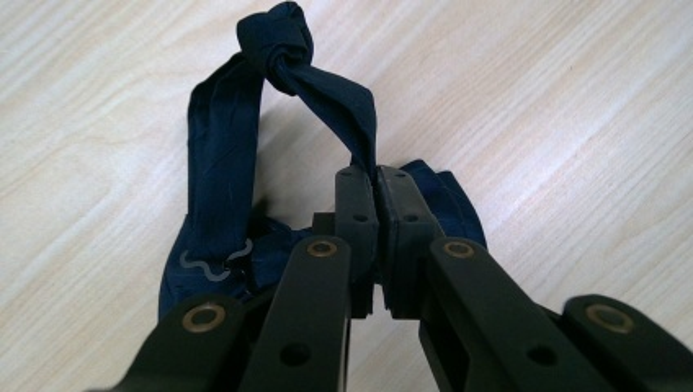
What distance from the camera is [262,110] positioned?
0.151 m

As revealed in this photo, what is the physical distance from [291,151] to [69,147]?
3.74 inches

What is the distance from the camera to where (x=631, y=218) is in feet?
0.487

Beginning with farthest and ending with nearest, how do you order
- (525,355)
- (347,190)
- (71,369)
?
(71,369) → (347,190) → (525,355)

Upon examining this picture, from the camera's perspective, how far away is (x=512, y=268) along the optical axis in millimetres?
147

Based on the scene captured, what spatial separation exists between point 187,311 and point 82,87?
141 mm

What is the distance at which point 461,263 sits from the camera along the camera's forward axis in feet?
0.235

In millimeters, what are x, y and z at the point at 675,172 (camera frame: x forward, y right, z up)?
(150, 140, 10)

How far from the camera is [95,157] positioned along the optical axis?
0.150 meters

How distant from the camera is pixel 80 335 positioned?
145mm

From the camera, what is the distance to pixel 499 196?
14.9 cm

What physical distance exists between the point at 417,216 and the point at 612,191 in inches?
4.51

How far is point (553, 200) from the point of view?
149 mm

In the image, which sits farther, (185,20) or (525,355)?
(185,20)

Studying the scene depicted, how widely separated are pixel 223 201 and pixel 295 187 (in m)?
0.039

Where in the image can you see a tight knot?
(278, 38)

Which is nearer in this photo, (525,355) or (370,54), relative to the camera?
(525,355)

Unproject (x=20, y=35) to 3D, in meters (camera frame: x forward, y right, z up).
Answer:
(0.153, -0.141, 0.070)
